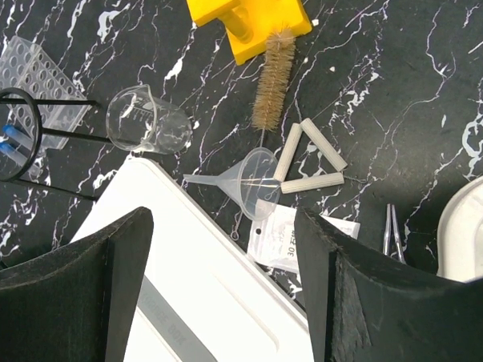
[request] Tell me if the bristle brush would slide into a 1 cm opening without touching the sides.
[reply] No
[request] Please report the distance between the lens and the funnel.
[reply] Approximately 33.5 cm
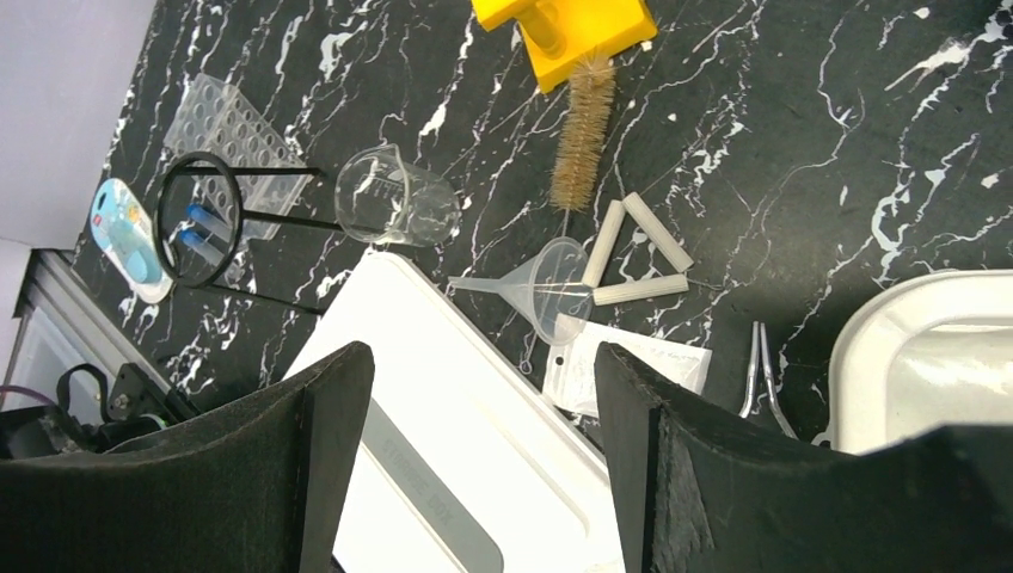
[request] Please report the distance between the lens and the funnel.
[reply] Approximately 29.9 cm
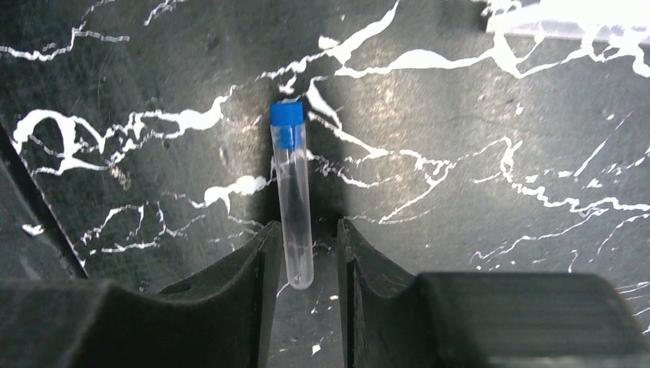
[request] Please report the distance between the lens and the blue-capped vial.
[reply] Approximately 12.7 cm
